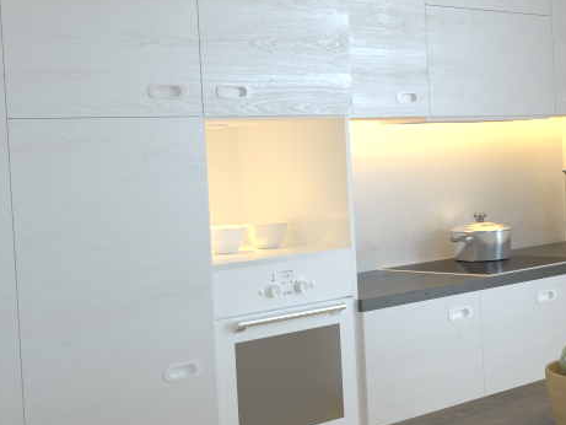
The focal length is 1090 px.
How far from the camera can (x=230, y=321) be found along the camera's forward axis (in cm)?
319

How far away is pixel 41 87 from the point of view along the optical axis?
277cm

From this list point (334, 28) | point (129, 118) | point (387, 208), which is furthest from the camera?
point (387, 208)

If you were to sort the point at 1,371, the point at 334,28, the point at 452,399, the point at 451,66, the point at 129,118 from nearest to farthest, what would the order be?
the point at 1,371 < the point at 129,118 < the point at 334,28 < the point at 452,399 < the point at 451,66

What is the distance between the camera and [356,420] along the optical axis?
3.53 meters

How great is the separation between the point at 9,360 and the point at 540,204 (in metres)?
3.10

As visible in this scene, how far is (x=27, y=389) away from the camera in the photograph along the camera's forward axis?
2.75m

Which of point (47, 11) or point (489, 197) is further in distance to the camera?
point (489, 197)

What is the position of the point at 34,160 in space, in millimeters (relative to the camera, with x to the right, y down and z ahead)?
(-623, -132, 2761)

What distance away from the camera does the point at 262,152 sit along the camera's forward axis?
382cm

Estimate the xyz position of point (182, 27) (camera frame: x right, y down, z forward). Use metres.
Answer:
(-0.28, -0.52, 3.05)

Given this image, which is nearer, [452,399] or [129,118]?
[129,118]

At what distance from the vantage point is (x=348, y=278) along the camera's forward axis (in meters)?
3.51

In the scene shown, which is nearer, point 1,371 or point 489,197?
point 1,371

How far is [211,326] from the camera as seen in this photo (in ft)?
10.3

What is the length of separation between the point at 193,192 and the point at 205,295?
0.97ft

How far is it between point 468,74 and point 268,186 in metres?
0.96

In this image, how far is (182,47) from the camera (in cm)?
305

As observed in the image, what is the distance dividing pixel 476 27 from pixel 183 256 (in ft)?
5.79

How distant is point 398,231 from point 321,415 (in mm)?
1251

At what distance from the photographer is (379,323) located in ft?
11.7

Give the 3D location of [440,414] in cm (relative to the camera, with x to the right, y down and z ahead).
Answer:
(28, 36, 193)

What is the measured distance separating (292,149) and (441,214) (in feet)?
3.90
